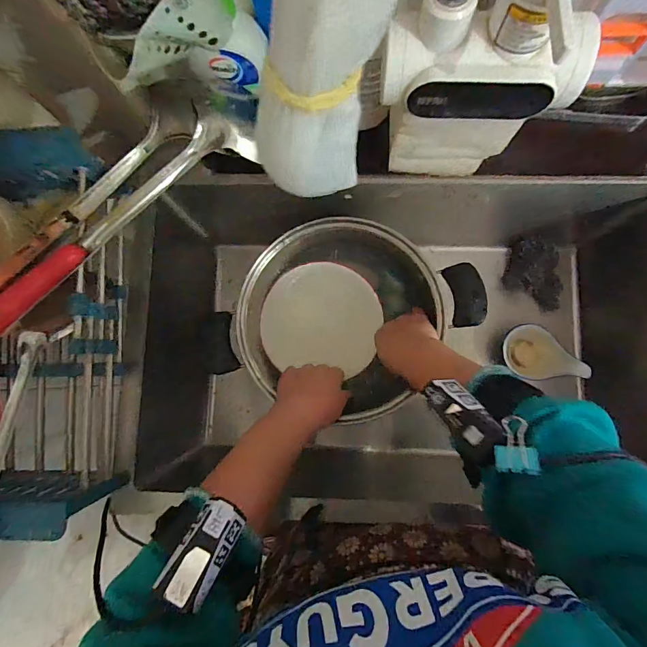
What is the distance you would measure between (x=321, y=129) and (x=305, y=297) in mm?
413

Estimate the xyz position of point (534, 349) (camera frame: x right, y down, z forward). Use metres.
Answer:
(0.315, 0.039, 0.579)

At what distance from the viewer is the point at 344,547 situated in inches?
14.46

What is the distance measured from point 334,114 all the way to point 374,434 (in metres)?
0.682

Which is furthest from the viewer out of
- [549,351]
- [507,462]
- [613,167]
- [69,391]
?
[549,351]

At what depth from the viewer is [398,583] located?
225 mm

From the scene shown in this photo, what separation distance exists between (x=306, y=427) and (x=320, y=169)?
0.992 ft

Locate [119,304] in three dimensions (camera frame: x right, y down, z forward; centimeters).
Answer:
(-22.4, -2.1, 42.6)

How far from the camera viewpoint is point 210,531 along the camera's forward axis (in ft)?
0.886

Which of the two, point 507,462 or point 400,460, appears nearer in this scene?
point 507,462

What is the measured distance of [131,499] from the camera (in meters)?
0.437

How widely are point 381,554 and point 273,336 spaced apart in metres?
0.295

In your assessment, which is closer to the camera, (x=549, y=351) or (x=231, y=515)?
(x=231, y=515)

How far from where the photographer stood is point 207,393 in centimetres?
60.3

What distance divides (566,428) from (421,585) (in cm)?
15.3

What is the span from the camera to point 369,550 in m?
0.356

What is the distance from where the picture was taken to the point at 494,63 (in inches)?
10.85

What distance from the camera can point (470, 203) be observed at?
59.2 cm

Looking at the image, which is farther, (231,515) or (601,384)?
(601,384)

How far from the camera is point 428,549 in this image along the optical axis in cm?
34.2

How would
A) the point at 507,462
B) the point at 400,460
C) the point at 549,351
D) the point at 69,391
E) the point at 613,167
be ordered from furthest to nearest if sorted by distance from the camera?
the point at 400,460 → the point at 549,351 → the point at 613,167 → the point at 69,391 → the point at 507,462

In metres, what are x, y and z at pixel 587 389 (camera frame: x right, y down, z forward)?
(0.403, 0.101, 0.592)

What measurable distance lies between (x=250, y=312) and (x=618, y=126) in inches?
19.70
